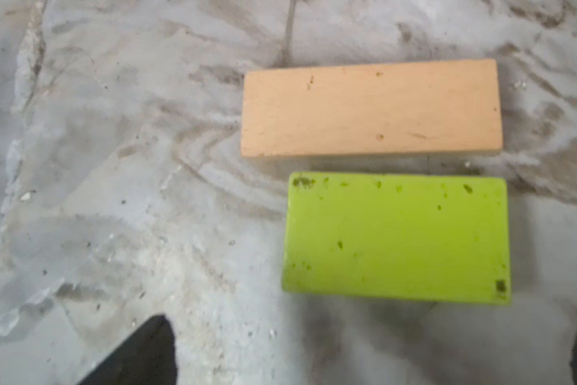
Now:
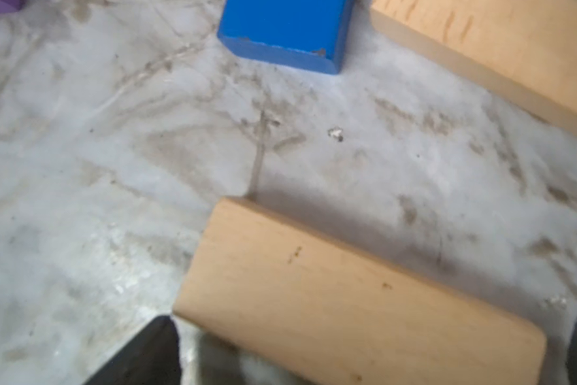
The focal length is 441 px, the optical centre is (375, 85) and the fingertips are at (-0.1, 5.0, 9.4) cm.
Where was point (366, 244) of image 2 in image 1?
[374, 58]
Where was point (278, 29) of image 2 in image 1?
out of view
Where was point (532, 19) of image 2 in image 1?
out of view
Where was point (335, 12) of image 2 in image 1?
out of view
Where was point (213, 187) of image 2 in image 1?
[260, 30]
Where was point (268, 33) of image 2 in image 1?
out of view
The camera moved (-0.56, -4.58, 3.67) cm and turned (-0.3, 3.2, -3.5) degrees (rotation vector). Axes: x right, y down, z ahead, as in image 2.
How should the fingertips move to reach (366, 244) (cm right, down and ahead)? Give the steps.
Match in image 1: (374, 58)
Lens distortion: small
Without the rotation = (374, 58) rotated by (0.3, -3.2, 3.5) degrees = (351, 55)
Disparity in y = 55 - 244 = -189 px
Pixels from centre = 55 - 85 = -30 px
Depth = (focal length × move down - pixels from centre × move ahead) / disparity = (441 × (-4.58) - (-30) × 3.67) / (-189) = (-2019.78 - (-110.1)) / (-189) = -1909.68 / (-189) = 10.1 cm
Right of the camera ≈ -0.2 cm
Down from the camera ≈ 3.4 cm
Offset = (right, down, depth) - fingertips = (-0.2, 3.4, 10.1) - (-0.1, 5.0, 9.4) = (-0.1, -1.6, 0.7) cm
If I closed now, would that point be between the fingertips? maybe
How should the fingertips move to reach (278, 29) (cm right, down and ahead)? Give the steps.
Match in image 1: out of view, so can't triangulate
Estimated depth ≈ 10.6 cm
Right of the camera = (x - centre x) × depth / focal length = (278 - 375) × 10.6 / 441 = -2.3 cm
Down from the camera = (y - centre y) × depth / focal length = (29 - 85) × 10.6 / 441 = -1.3 cm
Offset = (right, down, depth) - fingertips = (-2.3, -1.3, 10.6) - (-0.1, 5.0, 9.4) = (-2.2, -6.3, 1.2) cm
If I closed now, would that point be between the fingertips? no
